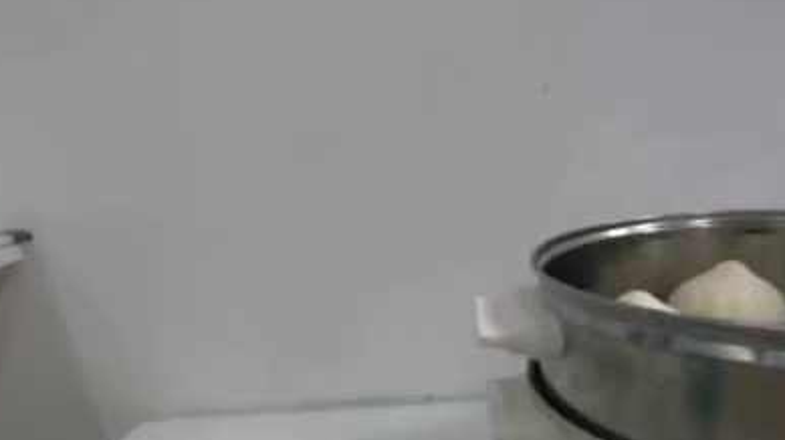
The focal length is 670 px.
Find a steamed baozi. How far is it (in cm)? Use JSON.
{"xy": [723, 293], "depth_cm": 43.0}
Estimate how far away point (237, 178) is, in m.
0.670
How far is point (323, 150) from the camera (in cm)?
66.1
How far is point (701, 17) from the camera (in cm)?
61.7
